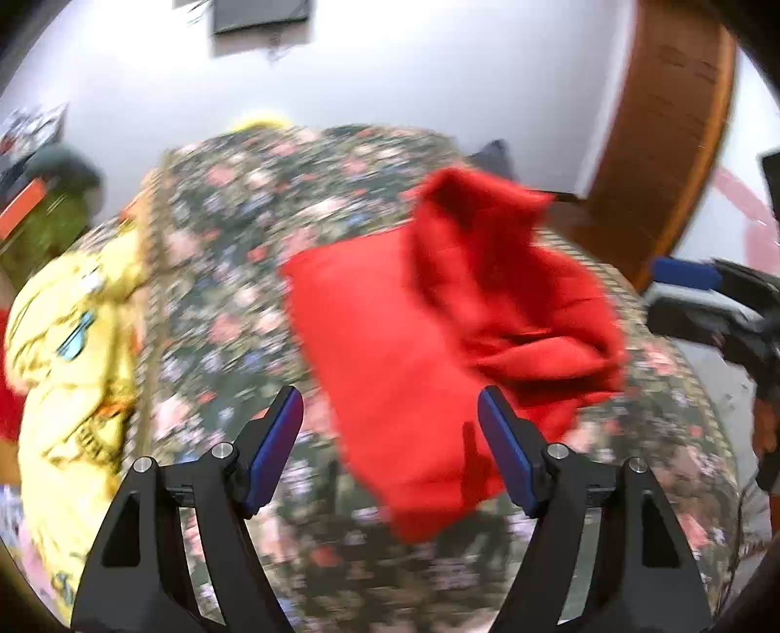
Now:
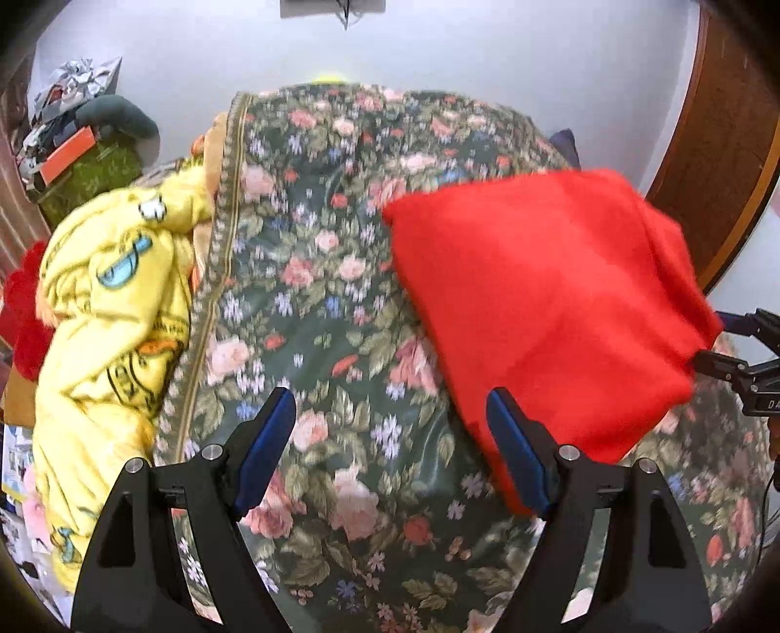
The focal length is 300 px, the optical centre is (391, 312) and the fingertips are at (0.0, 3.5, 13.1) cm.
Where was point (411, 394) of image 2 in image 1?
[318, 439]
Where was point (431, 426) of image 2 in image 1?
[334, 466]
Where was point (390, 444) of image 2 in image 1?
[303, 482]
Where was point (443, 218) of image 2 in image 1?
[323, 277]
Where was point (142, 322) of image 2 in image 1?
[96, 389]
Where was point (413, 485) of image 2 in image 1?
[325, 516]
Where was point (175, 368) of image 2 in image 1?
[128, 427]
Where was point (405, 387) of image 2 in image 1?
[313, 433]
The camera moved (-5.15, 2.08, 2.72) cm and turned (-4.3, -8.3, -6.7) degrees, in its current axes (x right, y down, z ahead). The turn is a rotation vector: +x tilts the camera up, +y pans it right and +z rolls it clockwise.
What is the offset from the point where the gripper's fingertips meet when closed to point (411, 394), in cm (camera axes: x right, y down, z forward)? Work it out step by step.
In image 1: (318, 439)
Lens distortion: too large to triangulate
Depth ≈ 20.5 cm
Right of the camera = (x − centre x) × depth ÷ focal length = (411 − 391) × 20.5 ÷ 300 = 1.4 cm
Down from the camera = (y − centre y) × depth ÷ focal length = (394 − 312) × 20.5 ÷ 300 = 5.6 cm
Offset = (right, down, depth) − fingertips = (1.4, 5.6, 20.5) − (0.0, 3.5, 13.1) = (1.4, 2.1, 7.4) cm
Between the fingers? no
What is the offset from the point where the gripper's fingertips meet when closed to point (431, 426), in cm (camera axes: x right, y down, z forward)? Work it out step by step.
In image 1: (334, 466)
Lens distortion: too large to triangulate
Depth ≈ 18.4 cm
Right of the camera ≈ 2.6 cm
Down from the camera ≈ 7.4 cm
Offset = (right, down, depth) − fingertips = (2.6, 7.4, 18.4) − (0.0, 3.5, 13.1) = (2.6, 3.9, 5.3) cm
Between the fingers? no
